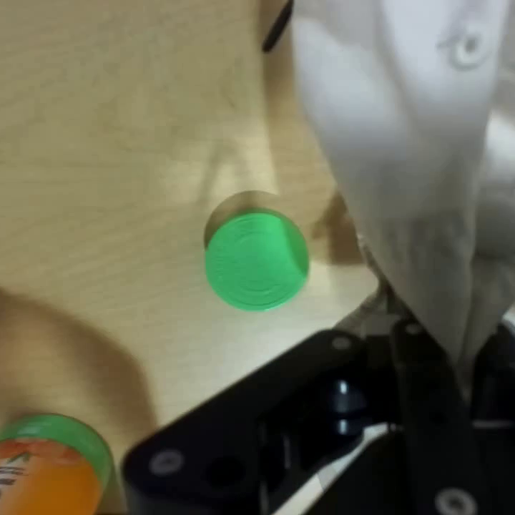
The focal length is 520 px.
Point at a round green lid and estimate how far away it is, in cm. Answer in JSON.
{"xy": [257, 262], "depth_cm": 34.9}
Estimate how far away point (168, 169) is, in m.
0.345
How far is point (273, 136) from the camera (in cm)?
34.7
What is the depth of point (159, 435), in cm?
9.2
